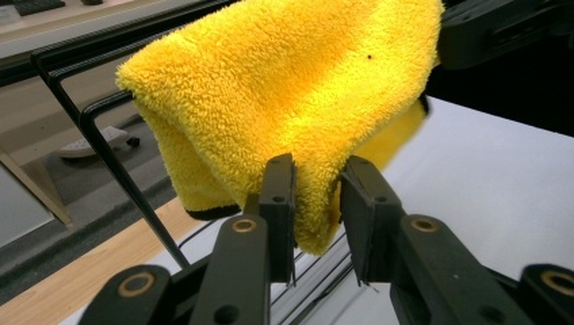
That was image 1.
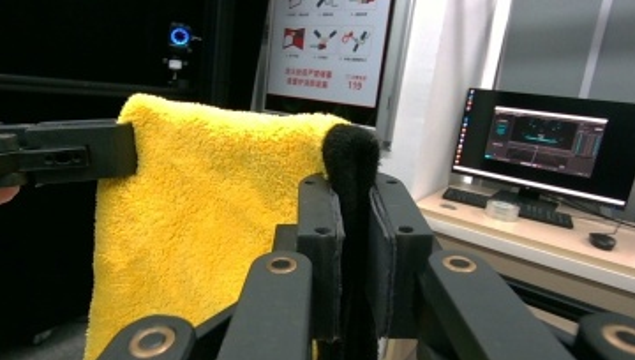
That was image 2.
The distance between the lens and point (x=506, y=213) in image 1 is fourteen inches.
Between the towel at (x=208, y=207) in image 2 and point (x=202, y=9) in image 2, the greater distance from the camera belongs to point (x=202, y=9) in image 2.
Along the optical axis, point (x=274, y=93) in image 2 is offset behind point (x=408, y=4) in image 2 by fourteen inches.
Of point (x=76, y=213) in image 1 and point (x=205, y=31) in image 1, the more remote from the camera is point (x=76, y=213) in image 1.
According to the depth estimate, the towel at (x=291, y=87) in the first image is five inches from the camera.
